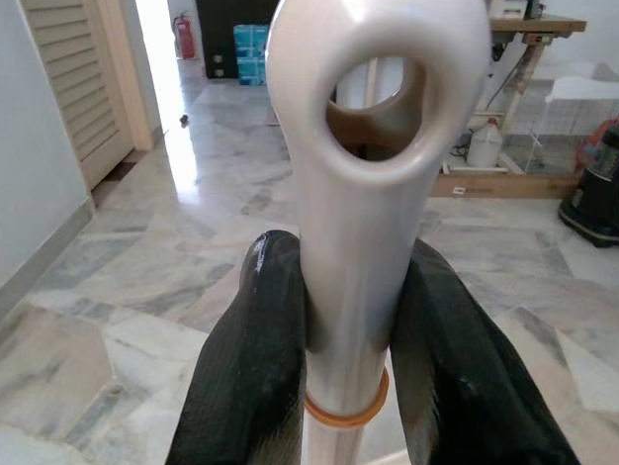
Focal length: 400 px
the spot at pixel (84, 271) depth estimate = 130.4 centimetres
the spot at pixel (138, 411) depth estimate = 90.6 centimetres
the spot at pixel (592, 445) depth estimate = 83.9 centimetres
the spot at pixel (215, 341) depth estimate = 6.6 centimetres
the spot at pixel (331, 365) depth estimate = 9.0 centimetres
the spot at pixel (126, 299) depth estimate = 119.8 centimetres
